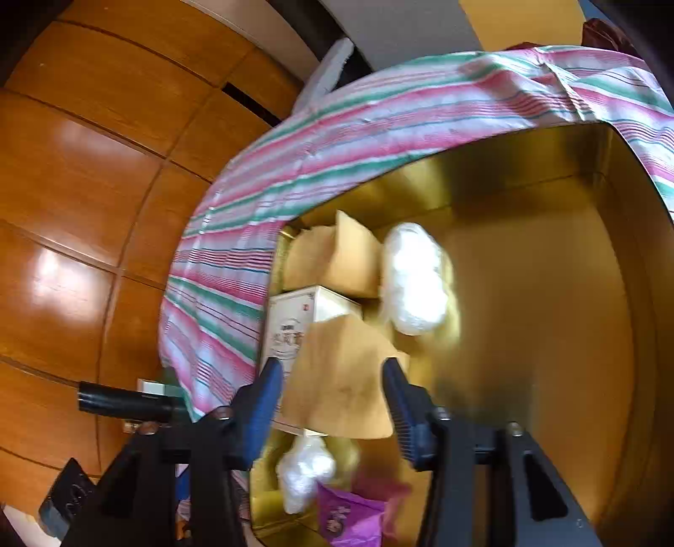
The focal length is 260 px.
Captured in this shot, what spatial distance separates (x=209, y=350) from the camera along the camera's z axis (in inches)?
13.75

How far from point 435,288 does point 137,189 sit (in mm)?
860

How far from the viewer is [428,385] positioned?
0.15 meters

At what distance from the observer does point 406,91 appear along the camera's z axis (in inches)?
9.29

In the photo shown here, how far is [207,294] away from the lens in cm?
40.4

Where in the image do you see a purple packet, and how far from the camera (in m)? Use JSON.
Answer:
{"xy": [350, 516], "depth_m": 0.115}

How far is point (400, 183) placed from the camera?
162 millimetres

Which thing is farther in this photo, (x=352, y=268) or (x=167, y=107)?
(x=167, y=107)

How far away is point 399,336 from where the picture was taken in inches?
6.81

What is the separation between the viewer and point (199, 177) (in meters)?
0.74

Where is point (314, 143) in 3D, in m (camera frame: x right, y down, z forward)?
(-0.025, -0.219, 0.330)

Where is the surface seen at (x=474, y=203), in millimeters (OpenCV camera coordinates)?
(104, -66, 159)

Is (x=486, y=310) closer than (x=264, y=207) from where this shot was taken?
Yes

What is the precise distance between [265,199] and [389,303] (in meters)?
0.30

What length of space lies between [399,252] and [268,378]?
0.337ft

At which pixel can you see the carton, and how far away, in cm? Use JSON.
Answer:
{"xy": [291, 320], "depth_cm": 17.2}

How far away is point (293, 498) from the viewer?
144mm

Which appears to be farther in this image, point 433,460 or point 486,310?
point 486,310
